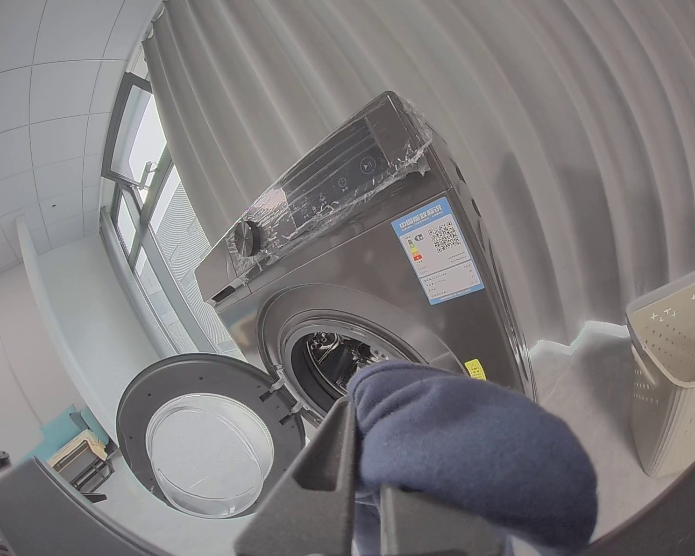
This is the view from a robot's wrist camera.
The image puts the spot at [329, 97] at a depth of 27.4 in.
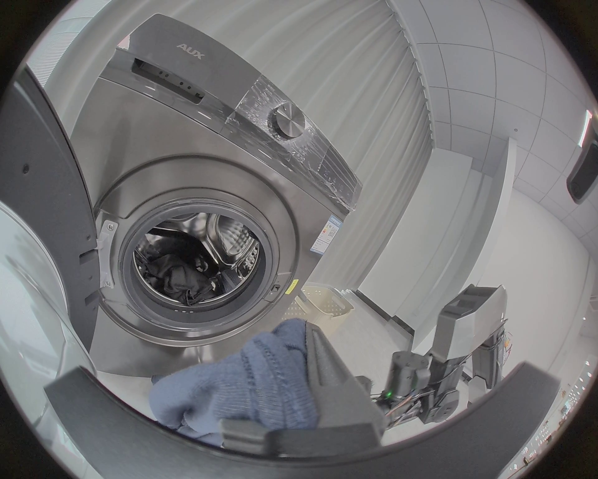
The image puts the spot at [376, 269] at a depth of 92.6 in.
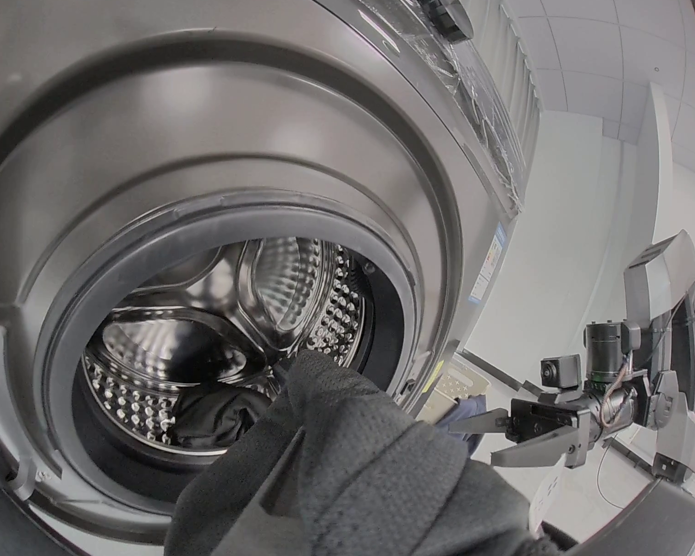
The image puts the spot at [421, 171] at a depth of 6.7 in.
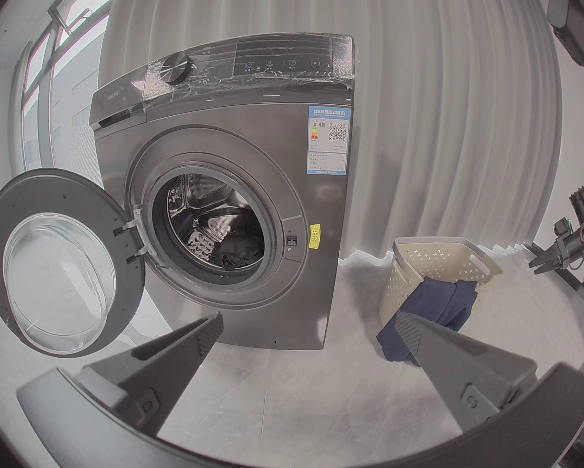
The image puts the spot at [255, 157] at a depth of 11.5 in.
